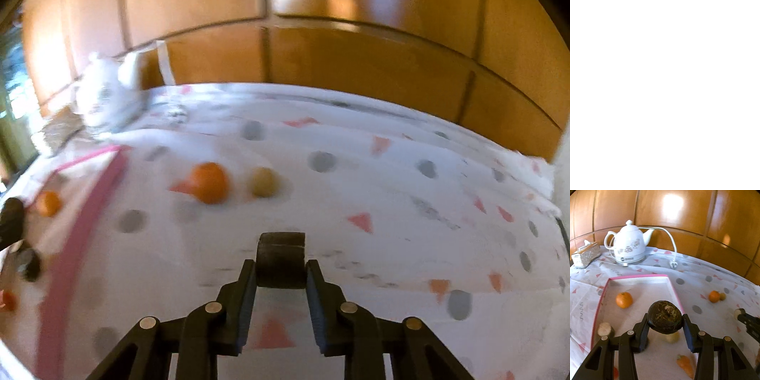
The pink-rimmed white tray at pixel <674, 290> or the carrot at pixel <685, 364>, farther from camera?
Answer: pink-rimmed white tray
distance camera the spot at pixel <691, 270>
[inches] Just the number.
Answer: 15.0
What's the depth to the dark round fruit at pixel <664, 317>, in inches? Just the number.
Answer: 3.8
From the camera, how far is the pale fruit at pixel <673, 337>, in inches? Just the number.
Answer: 5.5
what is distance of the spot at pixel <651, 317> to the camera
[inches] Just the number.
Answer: 3.8
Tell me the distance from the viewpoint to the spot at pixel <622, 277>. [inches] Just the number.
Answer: 9.7
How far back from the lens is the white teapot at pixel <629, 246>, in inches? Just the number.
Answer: 12.0
